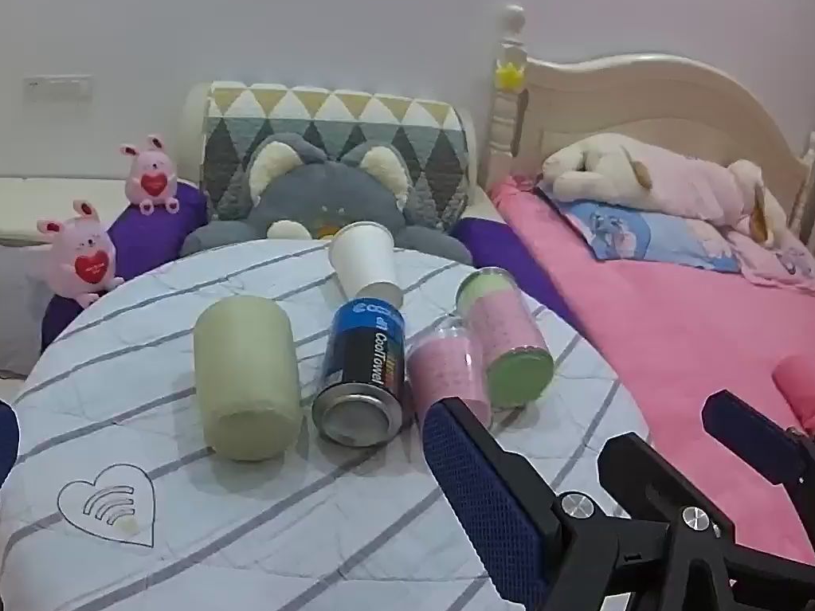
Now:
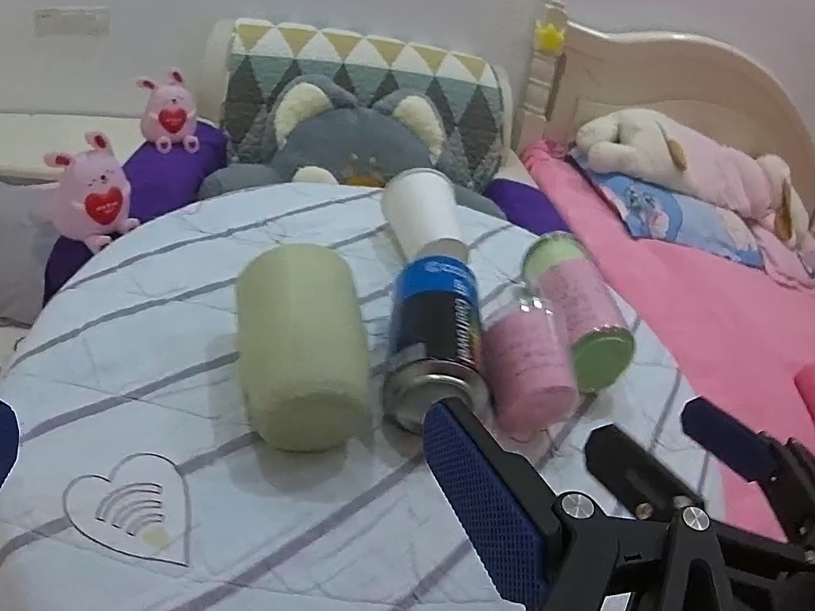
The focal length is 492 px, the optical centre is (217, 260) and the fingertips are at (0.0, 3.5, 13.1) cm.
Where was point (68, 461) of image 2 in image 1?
[61, 471]
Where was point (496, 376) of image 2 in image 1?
[416, 394]
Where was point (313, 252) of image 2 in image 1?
[255, 302]
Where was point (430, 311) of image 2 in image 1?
[353, 344]
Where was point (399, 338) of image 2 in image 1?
[329, 367]
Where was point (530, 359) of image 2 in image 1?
[442, 379]
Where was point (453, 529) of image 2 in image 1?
[378, 521]
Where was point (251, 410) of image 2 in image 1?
[206, 430]
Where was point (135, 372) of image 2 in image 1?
[114, 403]
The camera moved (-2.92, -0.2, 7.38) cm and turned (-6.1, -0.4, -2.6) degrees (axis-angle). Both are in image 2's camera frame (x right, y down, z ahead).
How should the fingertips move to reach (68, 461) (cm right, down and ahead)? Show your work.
Same point in image 1: (61, 471)
Lens distortion: too large to triangulate
Depth ≈ 23.9 cm
Right of the camera ≈ -8.0 cm
Down from the camera ≈ 10.8 cm
From the fingertips = (right, down, depth) − fingertips = (-8.0, 10.8, 23.9) − (0.0, 3.5, 13.1) = (-8.0, 7.3, 10.8) cm
Between the fingers? no
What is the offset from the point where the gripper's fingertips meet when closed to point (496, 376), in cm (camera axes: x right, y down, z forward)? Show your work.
Same point in image 1: (416, 394)
Lens distortion: too large to triangulate
Depth ≈ 26.9 cm
Right of the camera ≈ 17.7 cm
Down from the camera ≈ 7.4 cm
From the fingertips = (right, down, depth) − fingertips = (17.7, 7.4, 26.9) − (0.0, 3.5, 13.1) = (17.7, 3.9, 13.8) cm
Between the fingers? no
